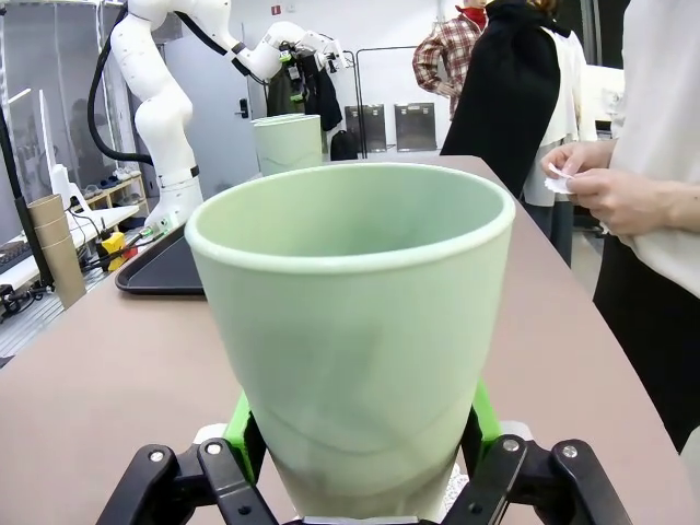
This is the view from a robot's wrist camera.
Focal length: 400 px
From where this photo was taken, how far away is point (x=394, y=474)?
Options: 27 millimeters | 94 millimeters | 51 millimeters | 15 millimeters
94 millimeters
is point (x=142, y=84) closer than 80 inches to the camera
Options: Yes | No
Yes
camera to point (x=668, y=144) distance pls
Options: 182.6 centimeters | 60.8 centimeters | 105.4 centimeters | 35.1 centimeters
35.1 centimeters
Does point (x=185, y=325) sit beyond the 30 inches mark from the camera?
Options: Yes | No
No
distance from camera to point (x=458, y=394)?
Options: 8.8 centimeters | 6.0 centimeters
8.8 centimeters
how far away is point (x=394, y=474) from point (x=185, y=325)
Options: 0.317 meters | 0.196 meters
0.317 meters
